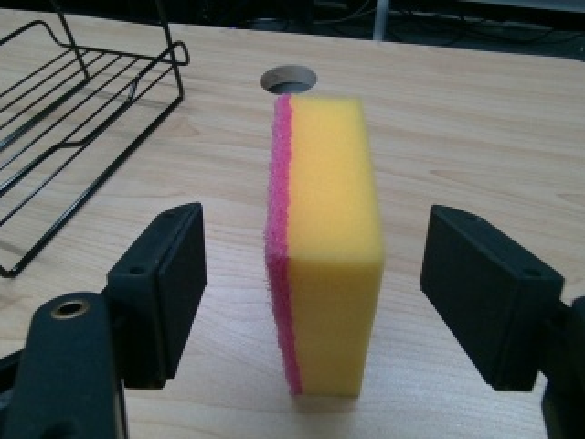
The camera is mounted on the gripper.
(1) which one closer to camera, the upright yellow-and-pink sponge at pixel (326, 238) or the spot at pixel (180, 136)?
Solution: It's the upright yellow-and-pink sponge at pixel (326, 238).
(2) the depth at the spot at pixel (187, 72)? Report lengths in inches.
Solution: It's about 14.4 in away.
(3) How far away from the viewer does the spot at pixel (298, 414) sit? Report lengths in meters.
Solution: Looks like 0.174 m.
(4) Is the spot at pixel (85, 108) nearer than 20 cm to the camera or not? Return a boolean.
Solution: false
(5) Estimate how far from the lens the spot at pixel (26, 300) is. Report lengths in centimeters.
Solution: 21.6 cm, roughly.
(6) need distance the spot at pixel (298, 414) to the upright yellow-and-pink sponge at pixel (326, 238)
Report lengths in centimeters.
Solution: About 11.1 cm, straight-line.
